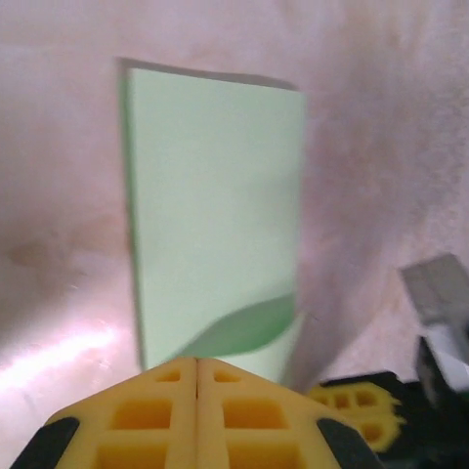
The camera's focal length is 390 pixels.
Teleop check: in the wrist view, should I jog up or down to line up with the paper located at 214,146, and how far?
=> Up 0.040 m.
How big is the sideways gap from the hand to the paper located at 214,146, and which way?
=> Right 0.006 m.
